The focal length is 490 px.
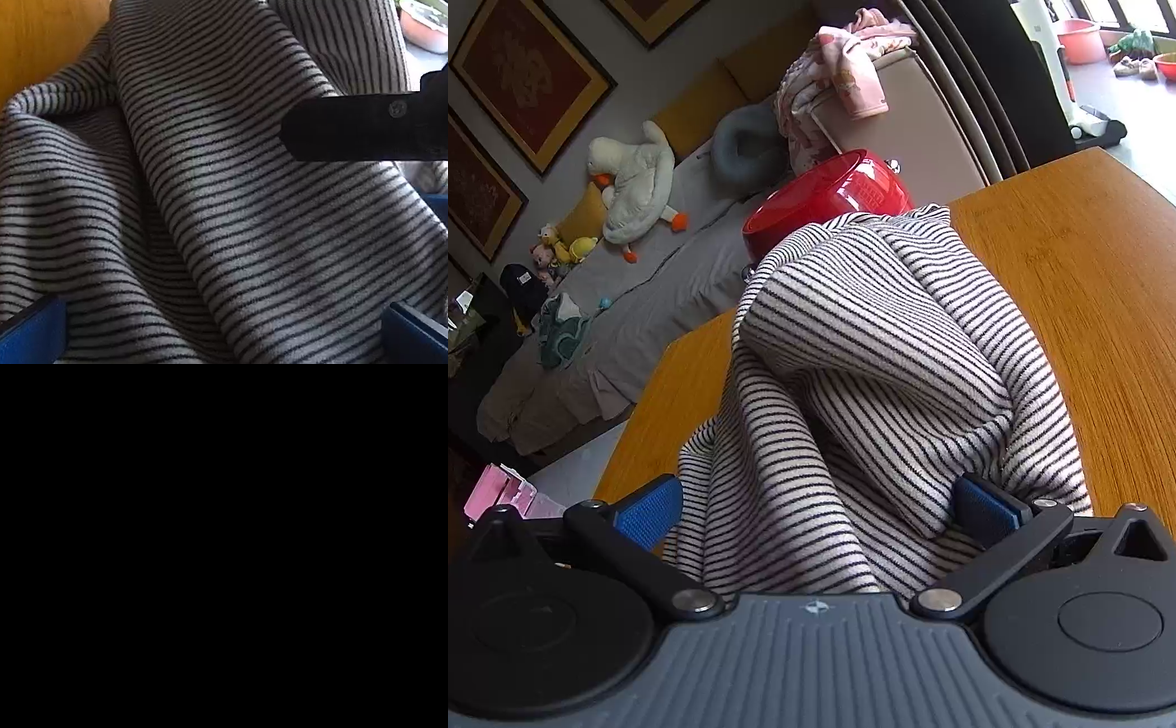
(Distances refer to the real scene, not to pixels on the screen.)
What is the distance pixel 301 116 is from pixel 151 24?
11.4cm

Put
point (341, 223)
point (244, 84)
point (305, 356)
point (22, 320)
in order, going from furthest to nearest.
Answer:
point (244, 84) > point (341, 223) > point (305, 356) > point (22, 320)

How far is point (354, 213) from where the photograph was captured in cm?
16.1

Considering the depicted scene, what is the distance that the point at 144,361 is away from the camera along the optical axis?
13.1 centimetres

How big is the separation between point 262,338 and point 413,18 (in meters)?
2.283

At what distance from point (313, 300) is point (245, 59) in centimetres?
9.8

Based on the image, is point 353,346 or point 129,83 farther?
point 129,83

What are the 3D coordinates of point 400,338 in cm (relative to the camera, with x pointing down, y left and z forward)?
(4.2, -4.7, 12.0)

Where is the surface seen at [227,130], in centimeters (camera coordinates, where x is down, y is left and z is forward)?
(-1.9, -0.1, 18.0)

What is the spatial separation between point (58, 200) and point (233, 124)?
70 mm

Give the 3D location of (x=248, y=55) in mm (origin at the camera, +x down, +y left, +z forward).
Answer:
(-50, -10, 190)

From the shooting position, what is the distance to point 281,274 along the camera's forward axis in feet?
0.494

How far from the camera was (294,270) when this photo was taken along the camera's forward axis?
0.152 meters

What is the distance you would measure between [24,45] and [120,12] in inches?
3.72

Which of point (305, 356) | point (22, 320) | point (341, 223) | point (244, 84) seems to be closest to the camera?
point (22, 320)

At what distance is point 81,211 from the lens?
159 millimetres

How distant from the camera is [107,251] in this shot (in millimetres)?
151

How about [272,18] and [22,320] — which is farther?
[272,18]

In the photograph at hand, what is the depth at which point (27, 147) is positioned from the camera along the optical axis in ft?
0.569

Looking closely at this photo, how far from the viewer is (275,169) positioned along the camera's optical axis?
17.1 centimetres

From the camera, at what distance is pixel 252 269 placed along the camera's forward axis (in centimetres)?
15.1

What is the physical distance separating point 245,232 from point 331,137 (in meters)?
0.046

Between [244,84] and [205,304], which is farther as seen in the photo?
[244,84]
